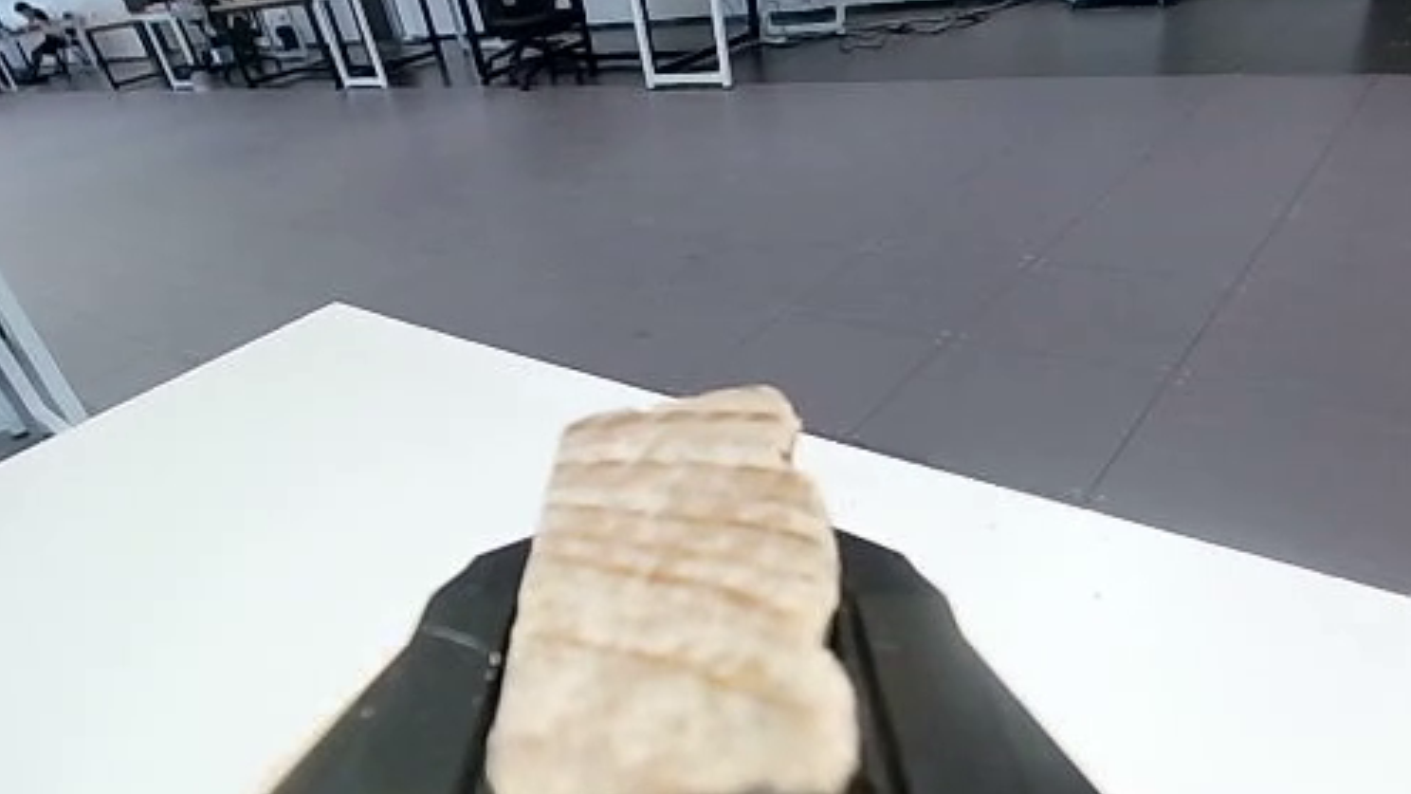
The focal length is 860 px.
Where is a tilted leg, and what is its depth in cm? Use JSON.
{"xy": [672, 613], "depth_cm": 6.9}
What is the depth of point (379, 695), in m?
0.066
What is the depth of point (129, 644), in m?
0.460
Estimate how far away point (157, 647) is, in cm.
45.4
